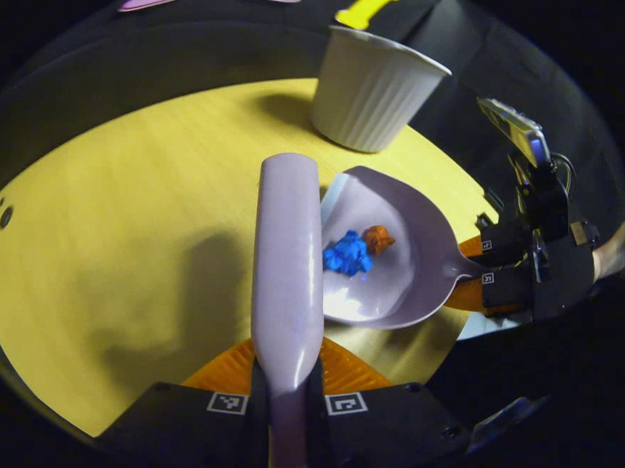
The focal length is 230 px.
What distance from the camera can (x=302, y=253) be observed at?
11.0cm

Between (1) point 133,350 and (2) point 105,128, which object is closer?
(1) point 133,350

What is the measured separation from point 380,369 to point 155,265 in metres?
0.242

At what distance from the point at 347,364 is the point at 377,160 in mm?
292

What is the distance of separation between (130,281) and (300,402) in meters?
0.171

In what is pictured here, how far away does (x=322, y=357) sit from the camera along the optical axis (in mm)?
102

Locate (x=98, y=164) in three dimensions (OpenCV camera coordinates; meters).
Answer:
(-0.262, -0.101, 0.176)

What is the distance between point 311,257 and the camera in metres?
0.112

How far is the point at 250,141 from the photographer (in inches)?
9.90

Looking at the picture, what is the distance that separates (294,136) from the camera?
280 millimetres

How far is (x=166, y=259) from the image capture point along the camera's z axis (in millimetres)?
167

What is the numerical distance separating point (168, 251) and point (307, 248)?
136 mm

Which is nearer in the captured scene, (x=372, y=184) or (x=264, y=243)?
(x=264, y=243)

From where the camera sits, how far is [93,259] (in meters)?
0.136

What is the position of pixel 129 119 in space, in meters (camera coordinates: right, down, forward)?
(-0.277, -0.209, 0.226)

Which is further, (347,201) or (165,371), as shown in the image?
(347,201)

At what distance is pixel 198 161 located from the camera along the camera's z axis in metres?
0.220

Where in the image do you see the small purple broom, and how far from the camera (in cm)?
(288, 260), 10.7 cm
